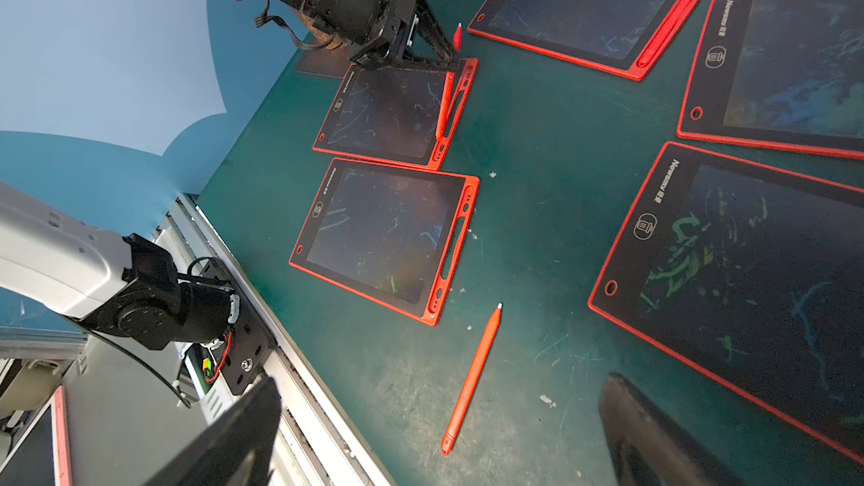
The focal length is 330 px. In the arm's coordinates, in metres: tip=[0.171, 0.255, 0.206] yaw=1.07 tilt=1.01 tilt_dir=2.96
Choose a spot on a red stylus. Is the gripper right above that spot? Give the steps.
Red stylus: pixel (440, 135)
Where the gripper would land: (550, 397)
Gap right in the picture ≈ -0.086 m
Gap up in the picture ≈ 0.254 m
Picture right, in the arm's axes = (cos(yaw), sin(yaw)) = (cos(1.07), sin(1.07)) = (0.480, 0.877)
Picture up, in the arm's axes = (-sin(yaw), cos(yaw)) = (-0.877, 0.480)
Move = gap right · picture right + gap up · picture up = -0.086 · (0.480, 0.877) + 0.254 · (-0.877, 0.480) = (-0.264, 0.046) m
Goal = tip + move = (0.171, 0.255) + (-0.264, 0.046) = (-0.093, 0.301) m
Length of the move = √((-0.264)² + 0.046²) = 0.268 m
Lined up (within 0.02 m)? 0.268 ≥ 0.02, so no
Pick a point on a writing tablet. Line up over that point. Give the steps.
Writing tablet: pixel (754, 275)
Where the gripper would land: (550, 397)
Gap right in the picture ≈ 0.143 m
Gap up in the picture ≈ 0.070 m
Picture right, in the arm's axes = (cos(yaw), sin(yaw)) = (cos(1.07), sin(1.07)) = (0.480, 0.877)
Picture up, in the arm's axes = (-sin(yaw), cos(yaw)) = (-0.877, 0.480)
Move = gap right · picture right + gap up · picture up = 0.143 · (0.480, 0.877) + 0.070 · (-0.877, 0.480) = (0.007, 0.159) m
Goal = tip + move = (0.171, 0.255) + (0.007, 0.159) = (0.178, 0.414) m
Length of the move = √(0.007² + 0.159²) = 0.159 m
Lined up to begin with (within 0.02 m)? 0.159 ≥ 0.02, so no
